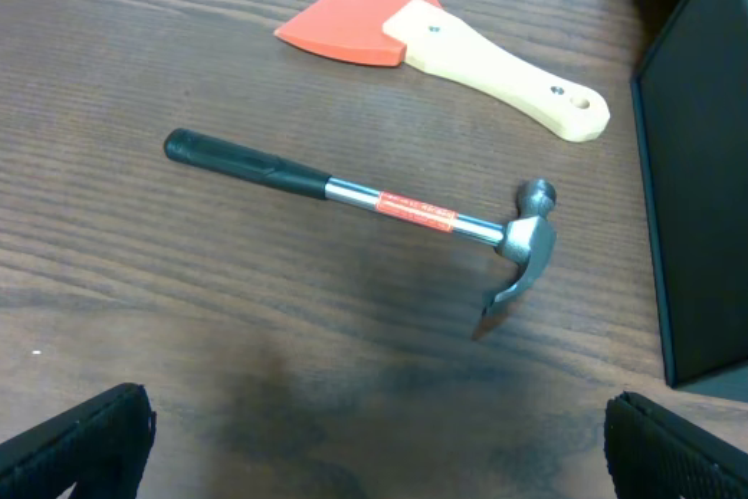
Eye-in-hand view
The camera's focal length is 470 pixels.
How far left or right should I steer the arm to line up with the hammer at 520,240?
right by 58 mm
how far forward must the claw go to be level with the hammer at 520,240
approximately 106 mm
